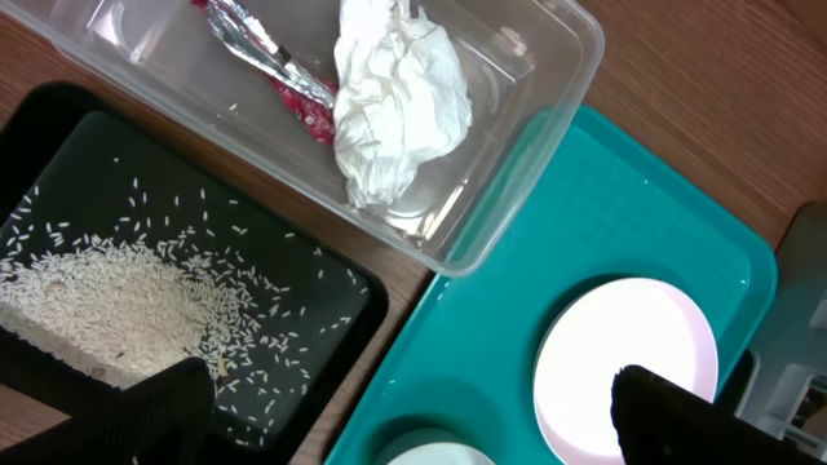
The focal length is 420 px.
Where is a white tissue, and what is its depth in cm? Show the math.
Location: (403, 103)
Edges: (336, 103), (469, 103)
Size in pixels = 469 − 336 = 133 px
Real size ≈ 9.8 cm
Distance = focal length × real size ÷ size in pixels = 420 × 9.8 ÷ 133 = 30.9 cm
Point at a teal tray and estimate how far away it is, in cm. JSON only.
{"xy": [615, 220], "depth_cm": 38.5}
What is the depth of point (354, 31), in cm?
28.5
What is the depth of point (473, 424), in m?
0.371
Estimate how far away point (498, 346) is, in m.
0.371
